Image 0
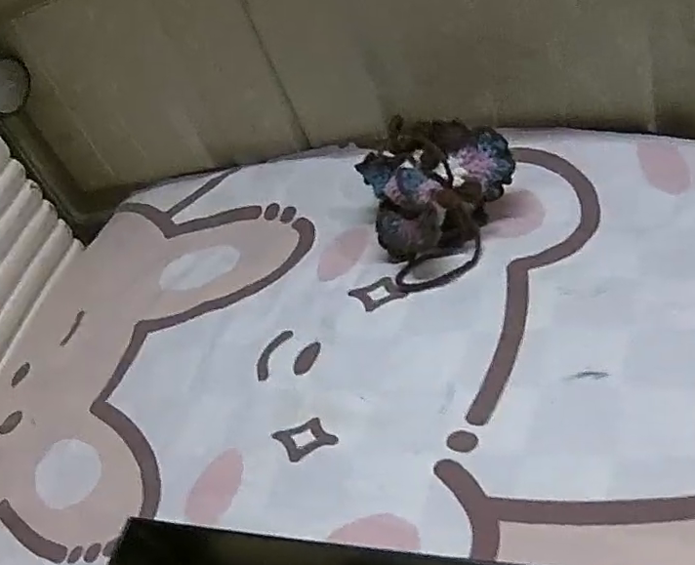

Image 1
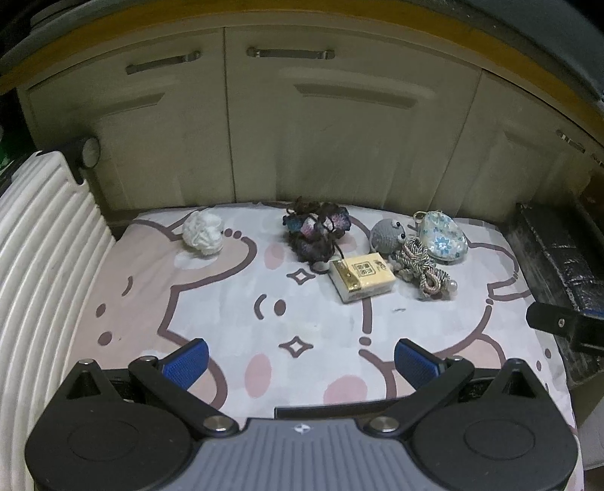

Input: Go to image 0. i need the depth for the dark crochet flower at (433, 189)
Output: 40.0 cm.
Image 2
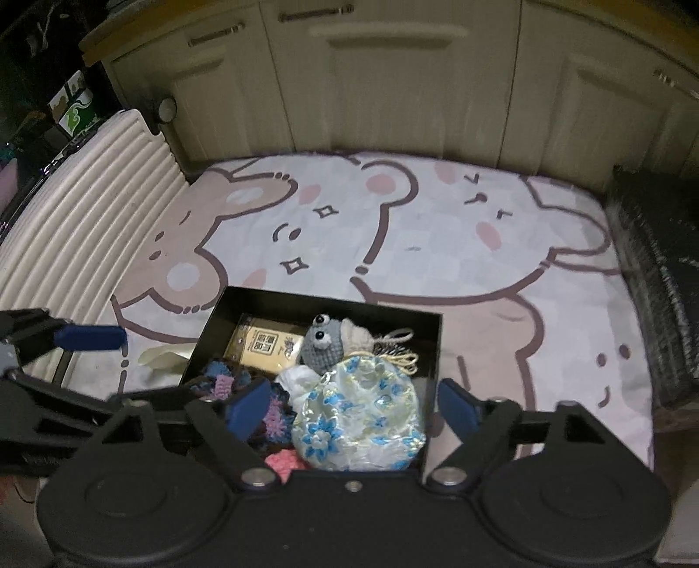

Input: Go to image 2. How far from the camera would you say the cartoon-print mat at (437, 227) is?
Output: 39.2 cm.
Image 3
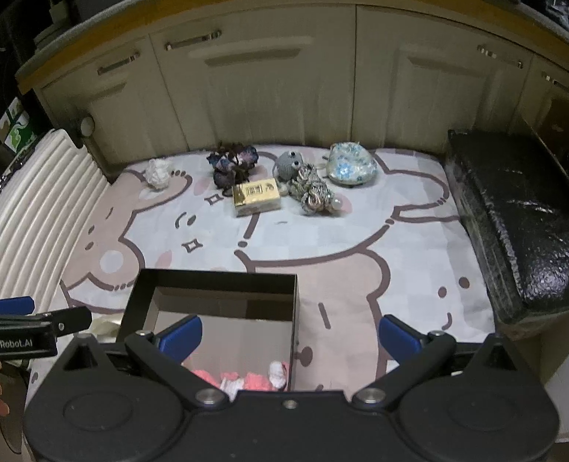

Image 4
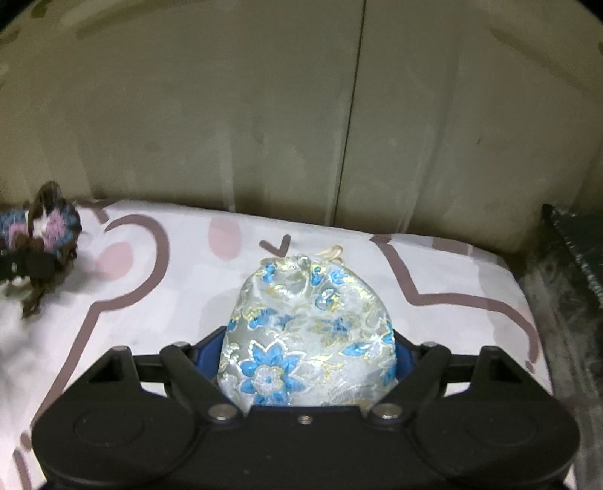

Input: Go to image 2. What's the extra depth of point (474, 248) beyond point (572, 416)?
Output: 29.5 cm.
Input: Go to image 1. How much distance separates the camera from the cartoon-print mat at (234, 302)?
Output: 33.2 cm.
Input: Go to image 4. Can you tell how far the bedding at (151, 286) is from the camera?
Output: 18.1 cm.
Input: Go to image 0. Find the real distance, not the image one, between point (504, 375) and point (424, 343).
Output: 5.0 cm.
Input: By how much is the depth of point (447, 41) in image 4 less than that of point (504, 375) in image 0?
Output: 20.9 cm.
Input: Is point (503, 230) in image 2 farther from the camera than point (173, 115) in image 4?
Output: Yep.
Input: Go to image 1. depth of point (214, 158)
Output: 37.8 cm.
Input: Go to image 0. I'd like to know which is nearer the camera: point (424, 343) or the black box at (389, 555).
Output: The black box at (389, 555).
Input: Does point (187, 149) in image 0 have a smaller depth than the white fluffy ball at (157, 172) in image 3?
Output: Nope.
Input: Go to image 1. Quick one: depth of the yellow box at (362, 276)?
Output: 33.9 cm.
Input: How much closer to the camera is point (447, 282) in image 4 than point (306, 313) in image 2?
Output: 8.4 cm.
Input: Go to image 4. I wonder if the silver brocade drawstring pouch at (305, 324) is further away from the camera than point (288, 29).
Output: Nope.
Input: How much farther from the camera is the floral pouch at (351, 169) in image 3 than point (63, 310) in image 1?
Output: 17.2 cm.
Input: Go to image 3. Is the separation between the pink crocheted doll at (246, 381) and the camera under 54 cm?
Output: Yep.
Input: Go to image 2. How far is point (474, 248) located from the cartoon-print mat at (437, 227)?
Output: 5.5 cm.
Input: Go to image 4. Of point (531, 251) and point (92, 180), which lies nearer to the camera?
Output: Point (531, 251).
